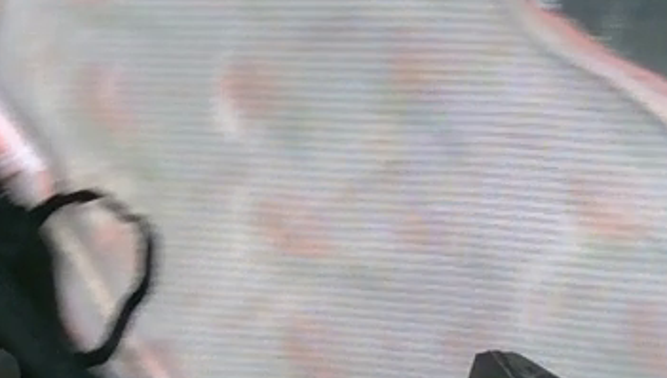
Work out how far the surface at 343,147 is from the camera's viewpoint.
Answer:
approx. 11.3 inches
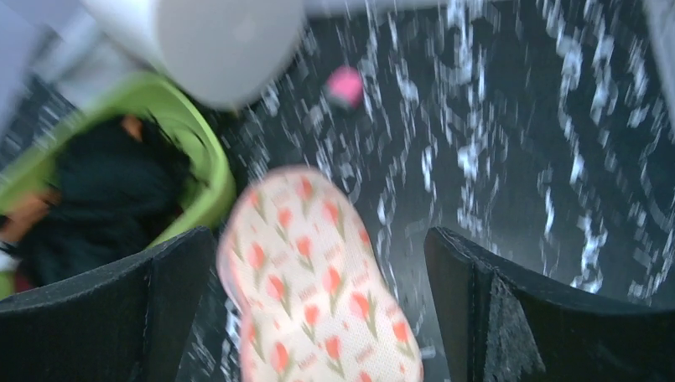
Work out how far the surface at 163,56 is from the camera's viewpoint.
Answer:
approx. 16.1 inches
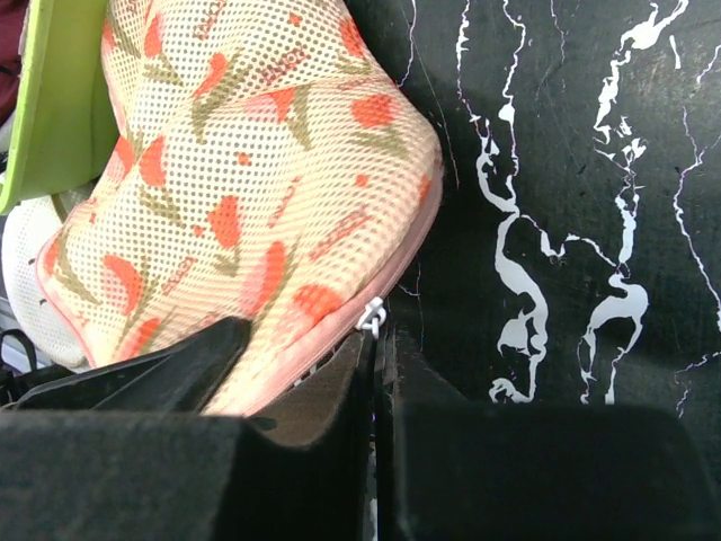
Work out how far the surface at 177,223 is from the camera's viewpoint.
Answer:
approx. 8.2 inches
